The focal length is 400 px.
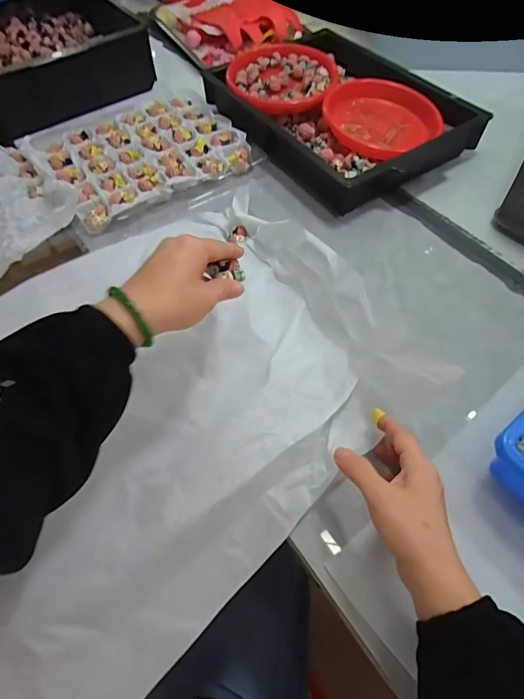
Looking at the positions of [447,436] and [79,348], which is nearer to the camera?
[79,348]

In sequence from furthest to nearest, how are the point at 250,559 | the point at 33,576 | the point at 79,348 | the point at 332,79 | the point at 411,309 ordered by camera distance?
the point at 332,79
the point at 411,309
the point at 250,559
the point at 33,576
the point at 79,348

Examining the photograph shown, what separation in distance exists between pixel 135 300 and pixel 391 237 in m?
0.394

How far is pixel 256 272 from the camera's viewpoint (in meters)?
0.470

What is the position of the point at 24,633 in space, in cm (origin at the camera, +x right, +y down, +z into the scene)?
(-16.9, 20.2, 28.5)

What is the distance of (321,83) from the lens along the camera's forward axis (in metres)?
0.657

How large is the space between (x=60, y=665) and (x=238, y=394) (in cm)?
23.9

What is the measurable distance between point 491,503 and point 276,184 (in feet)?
1.633

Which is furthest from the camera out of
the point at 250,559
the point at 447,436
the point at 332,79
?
the point at 332,79

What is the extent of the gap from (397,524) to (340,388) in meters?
0.139

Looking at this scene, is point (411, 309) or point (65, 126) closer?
point (411, 309)

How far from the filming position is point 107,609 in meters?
0.307

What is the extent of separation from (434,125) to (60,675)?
2.536 ft

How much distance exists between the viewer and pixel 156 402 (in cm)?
38.4

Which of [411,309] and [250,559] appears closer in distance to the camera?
[250,559]

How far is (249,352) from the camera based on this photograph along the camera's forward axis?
404mm

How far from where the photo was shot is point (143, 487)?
346mm

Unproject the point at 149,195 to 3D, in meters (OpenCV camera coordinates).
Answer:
(-0.160, -0.218, 0.569)

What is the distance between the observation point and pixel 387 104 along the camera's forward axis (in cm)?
62.7

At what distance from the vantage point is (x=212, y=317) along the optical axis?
42.8 cm

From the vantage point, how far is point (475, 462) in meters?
0.367

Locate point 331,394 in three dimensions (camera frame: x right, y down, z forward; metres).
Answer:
(0.066, 0.043, 0.379)

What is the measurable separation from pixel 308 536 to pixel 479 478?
163 millimetres
